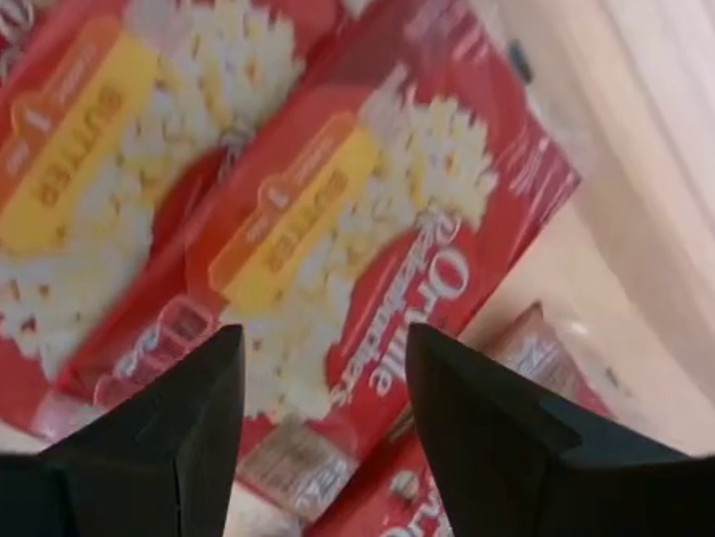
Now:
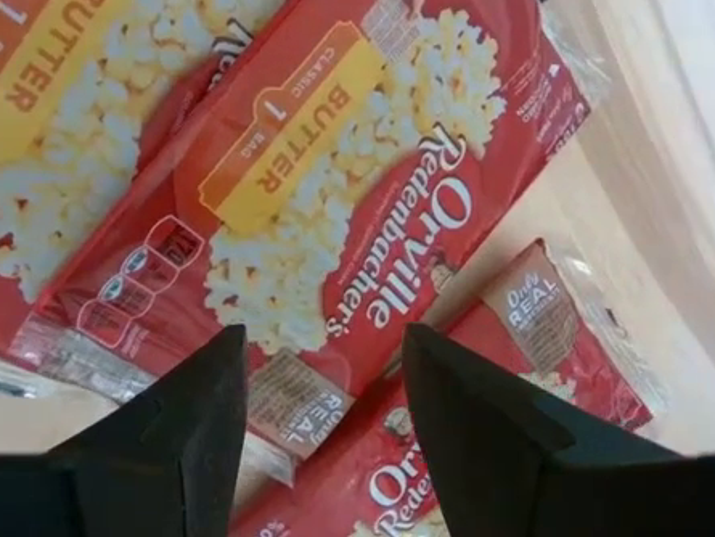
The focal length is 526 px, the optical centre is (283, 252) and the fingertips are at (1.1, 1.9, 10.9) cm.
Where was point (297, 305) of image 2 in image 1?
[301, 376]
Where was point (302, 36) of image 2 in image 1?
[302, 128]
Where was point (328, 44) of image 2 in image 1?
[327, 134]
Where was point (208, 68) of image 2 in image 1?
[215, 160]
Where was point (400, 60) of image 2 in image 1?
[395, 145]
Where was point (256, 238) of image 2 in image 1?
[261, 315]
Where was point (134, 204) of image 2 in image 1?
[147, 286]
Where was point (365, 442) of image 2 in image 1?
[371, 506]
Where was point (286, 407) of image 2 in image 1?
[293, 472]
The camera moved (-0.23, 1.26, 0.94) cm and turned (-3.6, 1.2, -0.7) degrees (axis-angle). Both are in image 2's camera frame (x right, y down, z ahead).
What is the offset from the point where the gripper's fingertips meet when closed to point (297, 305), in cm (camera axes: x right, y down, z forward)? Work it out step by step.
In image 1: (301, 376)
Lens distortion: small
With the camera's turn undone = (301, 376) rotated by (3.6, -1.2, 0.7) degrees = (289, 342)
Shift in y = 342 − 305 = 37 px
Pixels from centre = 342 − 252 = 90 px
Depth = (focal length × move down − pixels from centre × move ahead) ÷ shift = (526 × 1.26 − 90 × 0.94) ÷ 37 = (662.76 − 84.6) ÷ 37 = 578.16 ÷ 37 = 15.6 cm
Right of the camera = (x − centre x) × depth ÷ focal length = (297 − 283) × 15.6 ÷ 526 = 0.4 cm
Down from the camera = (y − centre y) × depth ÷ focal length = (305 − 252) × 15.6 ÷ 526 = 1.6 cm
Offset = (right, down, depth) − fingertips = (0.4, 1.6, 15.6) − (1.1, 1.9, 10.9) = (-0.7, -0.3, 4.7) cm
Would the fingertips close on that exact spot? no
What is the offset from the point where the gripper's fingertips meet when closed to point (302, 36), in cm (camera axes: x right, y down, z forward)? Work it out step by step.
In image 1: (302, 128)
Lens distortion: small
With the camera's turn undone = (302, 128) rotated by (3.6, -1.2, 0.7) degrees = (293, 93)
Shift in y = 93 − 36 = 57 px
Pixels from centre = 93 − 252 = -159 px
Depth = (focal length × move down − pixels from centre × move ahead) ÷ shift = (526 × 1.26 − (-159) × 0.94) ÷ 57 = (662.76 − (-149.46)) ÷ 57 = 812.22 ÷ 57 = 14.2 cm
Right of the camera = (x − centre x) × depth ÷ focal length = (302 − 283) × 14.2 ÷ 526 = 0.5 cm
Down from the camera = (y − centre y) × depth ÷ focal length = (36 − 252) × 14.2 ÷ 526 = -5.8 cm
Offset = (right, down, depth) − fingertips = (0.5, -5.8, 14.2) − (1.1, 1.9, 10.9) = (-0.6, -7.7, 3.3) cm
Would the fingertips close on that exact spot? no
